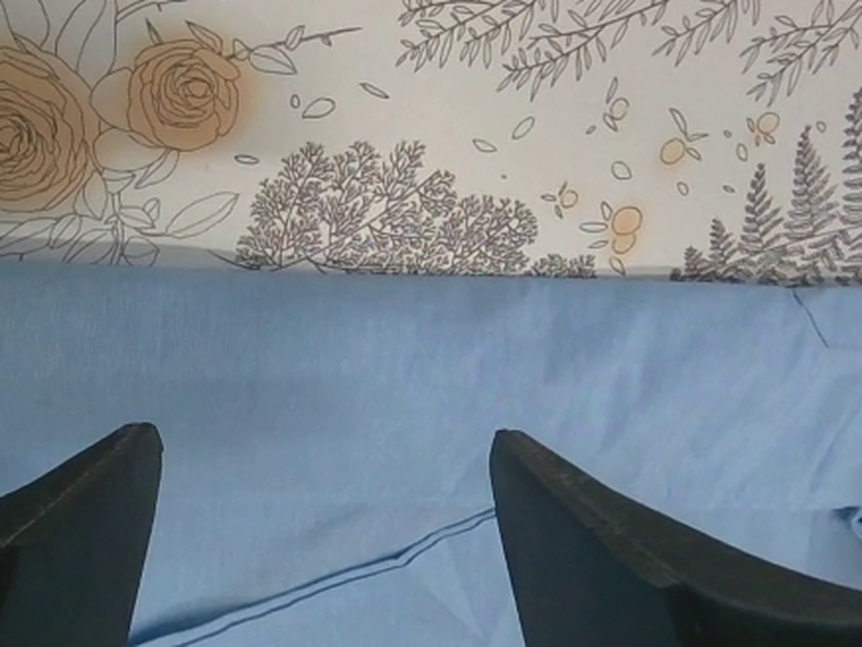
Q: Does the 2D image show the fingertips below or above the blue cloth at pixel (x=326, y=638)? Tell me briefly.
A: The fingertips appear above the blue cloth at pixel (x=326, y=638) in the 2D image.
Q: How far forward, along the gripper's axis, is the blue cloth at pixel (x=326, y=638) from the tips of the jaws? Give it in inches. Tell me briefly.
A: 0.7in.
